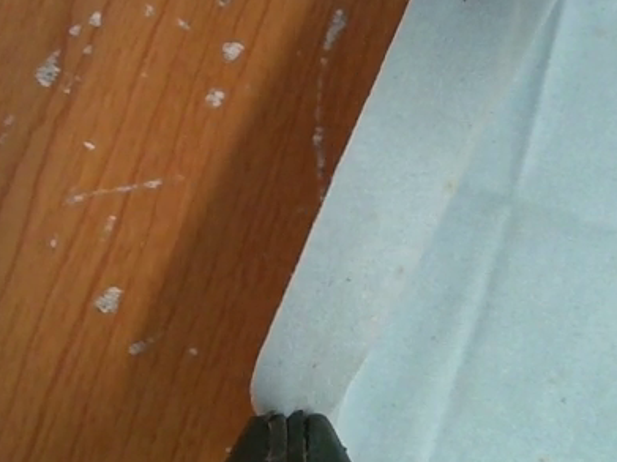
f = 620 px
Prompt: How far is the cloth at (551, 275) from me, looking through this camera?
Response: ~14.0 cm

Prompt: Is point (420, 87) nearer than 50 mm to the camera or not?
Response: no

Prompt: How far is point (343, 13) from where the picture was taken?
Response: ~14.7 cm

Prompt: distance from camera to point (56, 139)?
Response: ~14.0 cm

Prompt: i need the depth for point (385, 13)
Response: ~14.7 cm

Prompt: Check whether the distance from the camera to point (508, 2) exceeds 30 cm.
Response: no

